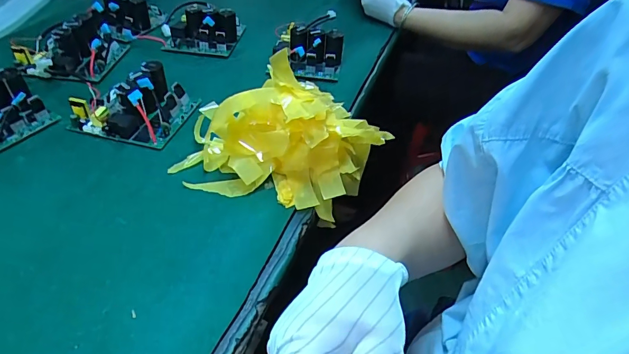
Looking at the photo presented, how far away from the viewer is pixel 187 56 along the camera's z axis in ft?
2.312

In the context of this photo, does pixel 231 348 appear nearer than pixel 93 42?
Yes

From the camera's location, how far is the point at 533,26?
750mm

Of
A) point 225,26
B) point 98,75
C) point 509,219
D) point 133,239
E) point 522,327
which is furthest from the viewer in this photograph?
point 225,26

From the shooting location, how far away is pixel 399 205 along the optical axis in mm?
370

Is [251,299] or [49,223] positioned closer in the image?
[251,299]

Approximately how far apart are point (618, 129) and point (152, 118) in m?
0.525

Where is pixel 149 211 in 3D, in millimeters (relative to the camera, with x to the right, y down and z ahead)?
(-183, 38, 454)

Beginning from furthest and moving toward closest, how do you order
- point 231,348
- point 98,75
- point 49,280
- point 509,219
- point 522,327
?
point 98,75, point 49,280, point 231,348, point 509,219, point 522,327

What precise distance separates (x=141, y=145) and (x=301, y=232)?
247mm

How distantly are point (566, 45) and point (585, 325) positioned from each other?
0.545 ft

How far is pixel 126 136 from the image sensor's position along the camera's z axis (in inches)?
21.03

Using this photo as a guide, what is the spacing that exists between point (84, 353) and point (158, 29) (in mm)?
598

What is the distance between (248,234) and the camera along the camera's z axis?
440mm

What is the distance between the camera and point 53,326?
353 millimetres

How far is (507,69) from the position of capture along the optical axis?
3.144 ft

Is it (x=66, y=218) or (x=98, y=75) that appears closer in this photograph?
(x=66, y=218)

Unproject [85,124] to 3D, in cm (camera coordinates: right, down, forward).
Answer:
(-30.1, -6.8, 53.8)

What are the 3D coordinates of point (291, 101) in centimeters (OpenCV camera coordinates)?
(-2.6, -8.4, 45.4)

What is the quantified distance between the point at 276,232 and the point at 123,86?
0.283 metres

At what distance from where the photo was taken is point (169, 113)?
1.872ft

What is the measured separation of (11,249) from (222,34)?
45.7 centimetres

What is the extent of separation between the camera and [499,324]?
26.8 centimetres
